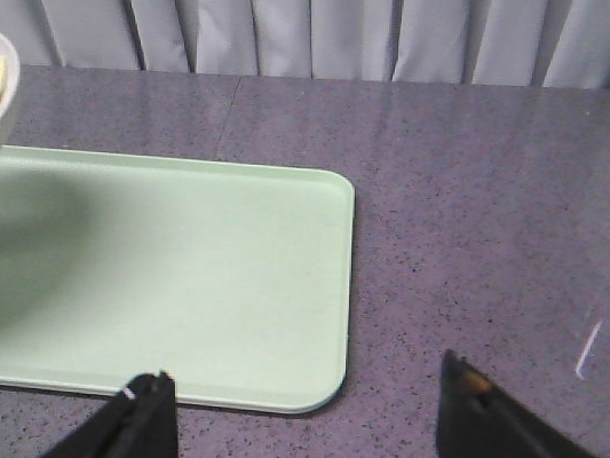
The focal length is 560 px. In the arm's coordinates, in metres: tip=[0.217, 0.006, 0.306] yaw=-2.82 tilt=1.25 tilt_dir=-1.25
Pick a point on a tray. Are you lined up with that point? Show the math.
Tray: at (88, 269)
Spot straight below the gripper: below the image
Gap right in the image ≈ -0.165 m
Gap up in the image ≈ 0.261 m
Image right, in the arm's axes = (cos(yaw), sin(yaw)) = (cos(-2.82), sin(-2.82)) = (-0.949, -0.316)
Image up, in the arm's axes = (-sin(yaw), cos(yaw)) = (0.316, -0.949)
Move = gap right · image right + gap up · image up = -0.165 · (-0.949, -0.316) + 0.261 · (0.316, -0.949) = (0.239, -0.196) m
New position = tip + move = (0.217, 0.006) + (0.239, -0.196) = (0.456, -0.190) m
Length of the move = √(0.239² + (-0.196)²) = 0.309 m
Lined up (within 0.02 m)? 0.309 ≥ 0.02, so no
